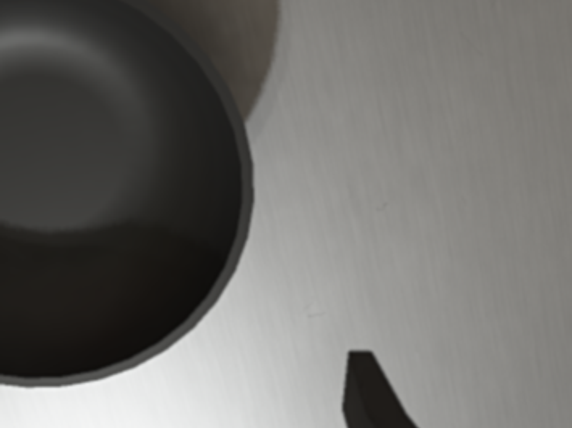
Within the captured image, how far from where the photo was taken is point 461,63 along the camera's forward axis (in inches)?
11.04

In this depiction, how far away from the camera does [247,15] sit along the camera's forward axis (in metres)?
0.270

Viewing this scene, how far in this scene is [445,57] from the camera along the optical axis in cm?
27.9

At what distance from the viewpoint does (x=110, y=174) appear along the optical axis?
281 millimetres

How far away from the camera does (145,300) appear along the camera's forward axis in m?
0.283

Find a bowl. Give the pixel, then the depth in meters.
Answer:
[24, 174], 0.279 meters

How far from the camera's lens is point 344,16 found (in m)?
0.273

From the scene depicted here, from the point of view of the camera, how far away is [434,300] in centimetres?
30.9

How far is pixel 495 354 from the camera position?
318 millimetres
